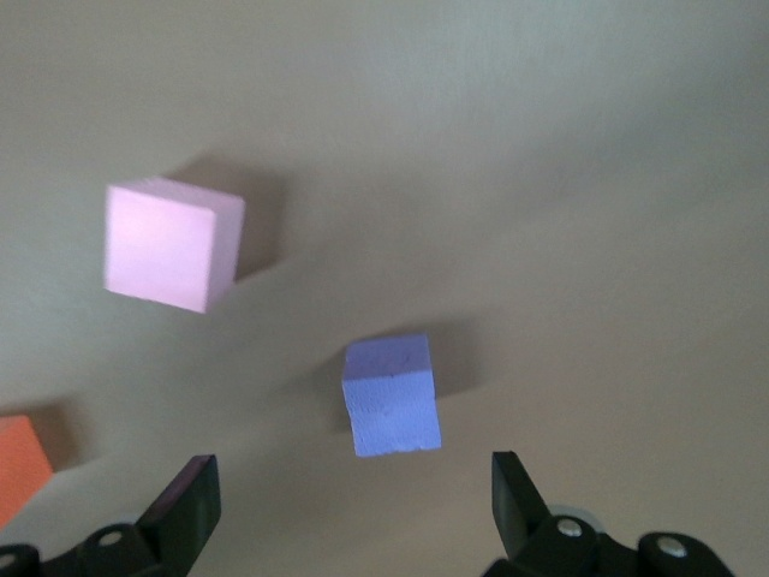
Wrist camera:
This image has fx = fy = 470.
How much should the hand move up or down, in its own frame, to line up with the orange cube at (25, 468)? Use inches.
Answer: down: 3.9 in
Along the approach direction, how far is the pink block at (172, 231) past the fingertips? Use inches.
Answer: 4.5 in
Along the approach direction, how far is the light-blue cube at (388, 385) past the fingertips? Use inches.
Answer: 5.3 in
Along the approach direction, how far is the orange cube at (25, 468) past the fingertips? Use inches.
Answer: 7.3 in
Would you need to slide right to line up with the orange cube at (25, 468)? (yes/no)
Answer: no
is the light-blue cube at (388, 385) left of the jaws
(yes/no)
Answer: no
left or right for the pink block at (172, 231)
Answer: left
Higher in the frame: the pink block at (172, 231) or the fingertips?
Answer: the pink block at (172, 231)
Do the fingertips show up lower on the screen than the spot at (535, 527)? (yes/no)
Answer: no
